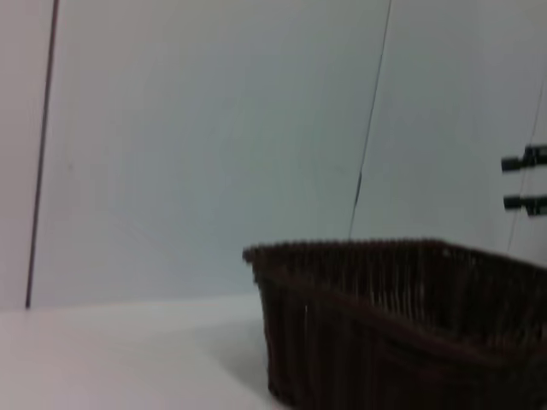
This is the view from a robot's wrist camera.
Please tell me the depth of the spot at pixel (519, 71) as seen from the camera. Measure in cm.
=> 78.8 cm
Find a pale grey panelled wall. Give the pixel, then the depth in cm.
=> (197, 145), 53.1 cm
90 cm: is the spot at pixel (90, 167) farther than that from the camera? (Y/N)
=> N
